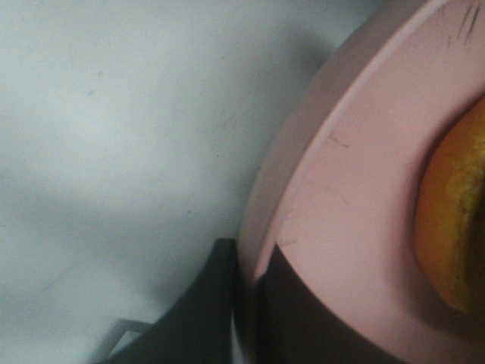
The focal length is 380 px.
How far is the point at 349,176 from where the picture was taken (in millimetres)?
126

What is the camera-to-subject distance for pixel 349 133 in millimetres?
118

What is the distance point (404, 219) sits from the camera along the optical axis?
148 millimetres

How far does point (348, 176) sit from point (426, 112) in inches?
1.37

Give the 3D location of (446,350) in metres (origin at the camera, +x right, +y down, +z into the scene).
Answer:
(0.088, 0.079, 0.165)

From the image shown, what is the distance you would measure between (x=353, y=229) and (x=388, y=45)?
7.3 centimetres

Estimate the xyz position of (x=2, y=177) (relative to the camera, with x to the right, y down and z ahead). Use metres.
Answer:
(-0.112, 0.005, 0.179)

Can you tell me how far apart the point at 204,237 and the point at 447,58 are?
184 mm

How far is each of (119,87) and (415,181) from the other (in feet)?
0.475

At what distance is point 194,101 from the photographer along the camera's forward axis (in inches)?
8.60

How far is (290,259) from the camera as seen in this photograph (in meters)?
0.123

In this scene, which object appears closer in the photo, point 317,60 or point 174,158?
point 174,158

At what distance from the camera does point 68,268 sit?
211 mm

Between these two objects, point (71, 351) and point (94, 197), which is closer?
point (94, 197)

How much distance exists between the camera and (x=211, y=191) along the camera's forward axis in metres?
0.246

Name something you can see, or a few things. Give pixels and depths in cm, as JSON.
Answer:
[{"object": "plate", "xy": [341, 190], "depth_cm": 12.6}]

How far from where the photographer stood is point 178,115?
21.6 centimetres
